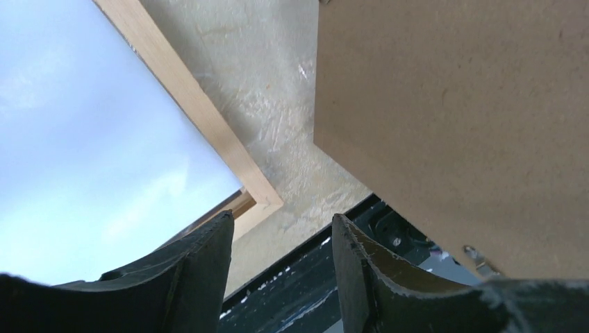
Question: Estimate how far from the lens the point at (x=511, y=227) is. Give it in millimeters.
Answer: Maybe 107 millimeters.

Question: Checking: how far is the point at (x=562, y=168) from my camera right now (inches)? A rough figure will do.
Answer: It's 3 inches away.

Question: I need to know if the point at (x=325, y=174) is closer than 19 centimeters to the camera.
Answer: No.

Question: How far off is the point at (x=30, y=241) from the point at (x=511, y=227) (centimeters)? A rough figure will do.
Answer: Around 24 centimeters.

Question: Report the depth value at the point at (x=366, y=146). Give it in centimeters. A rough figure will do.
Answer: I'd say 16 centimeters.

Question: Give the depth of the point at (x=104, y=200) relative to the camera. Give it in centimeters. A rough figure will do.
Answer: About 18 centimeters from the camera.

